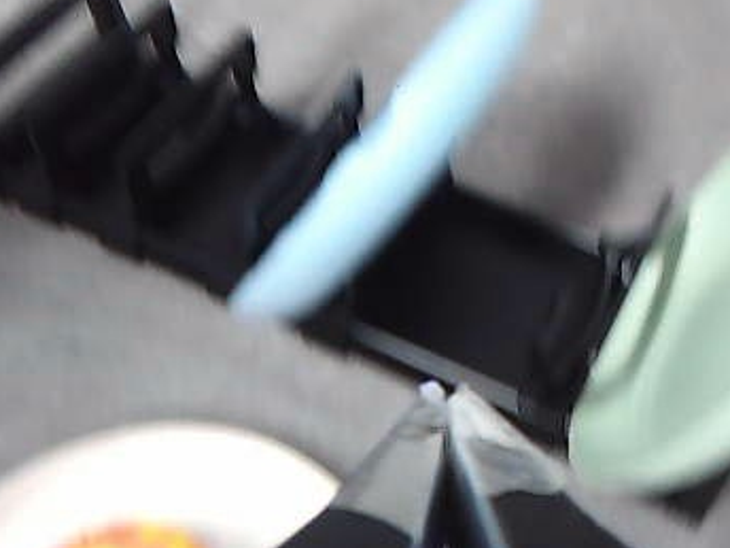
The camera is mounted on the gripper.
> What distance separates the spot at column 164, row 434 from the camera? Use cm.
41.8 cm
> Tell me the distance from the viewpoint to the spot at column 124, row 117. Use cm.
51.7 cm
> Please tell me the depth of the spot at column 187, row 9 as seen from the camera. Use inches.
24.0 in
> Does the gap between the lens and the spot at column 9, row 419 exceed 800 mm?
no
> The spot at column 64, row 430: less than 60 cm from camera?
yes
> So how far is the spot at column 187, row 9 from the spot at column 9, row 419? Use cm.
28.4 cm
